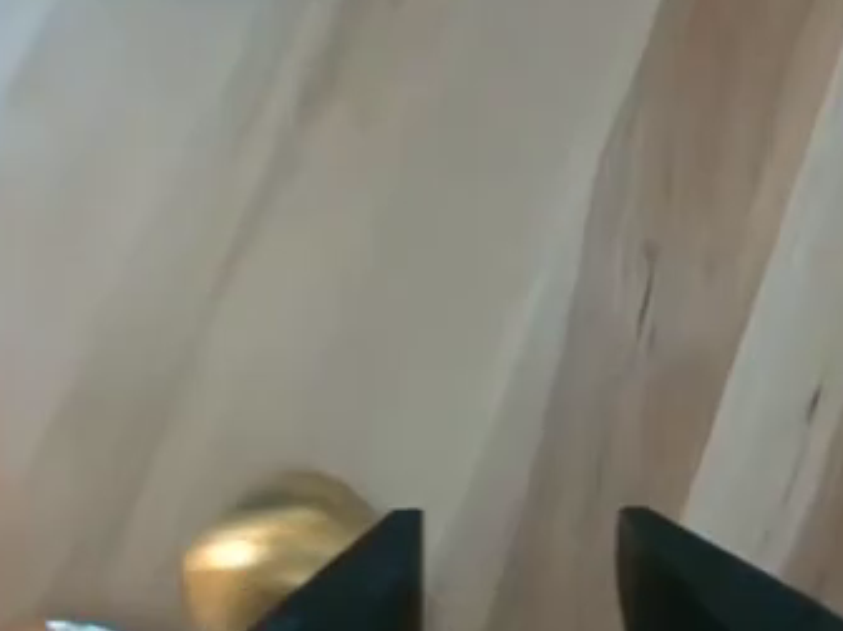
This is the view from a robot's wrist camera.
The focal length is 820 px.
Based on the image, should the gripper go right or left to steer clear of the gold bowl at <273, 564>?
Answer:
Right.
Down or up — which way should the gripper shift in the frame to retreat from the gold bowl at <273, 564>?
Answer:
Up.
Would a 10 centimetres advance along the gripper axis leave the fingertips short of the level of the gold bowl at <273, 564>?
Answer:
No.
